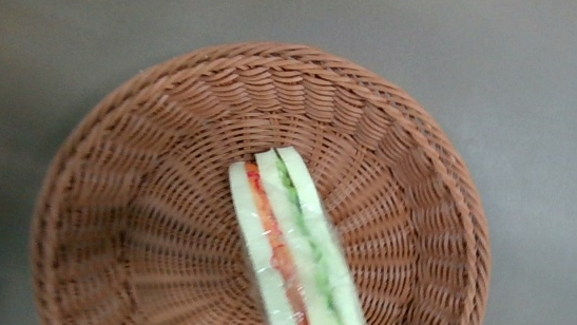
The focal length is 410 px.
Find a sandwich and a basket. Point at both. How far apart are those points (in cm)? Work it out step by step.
Sandwich: at (299, 267), depth ≈ 21.9 cm
Basket: at (122, 227), depth ≈ 29.2 cm
Gap in the image plane ≈ 13.4 cm
Depth gap = 29.2 - 21.9 = 7.3 cm
Total distance = √(gap in the image plane² + depth gap²) = √(13.4² + 7.3²) = 15.3 cm
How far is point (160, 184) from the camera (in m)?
0.288
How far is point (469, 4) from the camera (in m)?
0.295
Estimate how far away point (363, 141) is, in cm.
28.8
